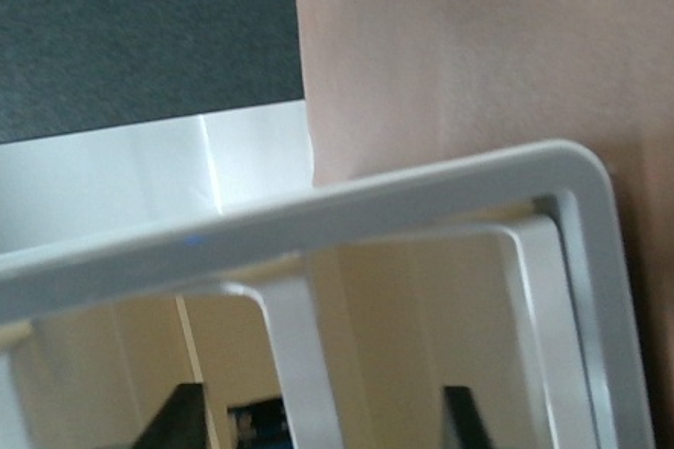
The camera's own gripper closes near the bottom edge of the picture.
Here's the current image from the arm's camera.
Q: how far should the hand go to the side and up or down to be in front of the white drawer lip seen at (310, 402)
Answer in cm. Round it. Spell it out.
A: left by zero centimetres, up by two centimetres
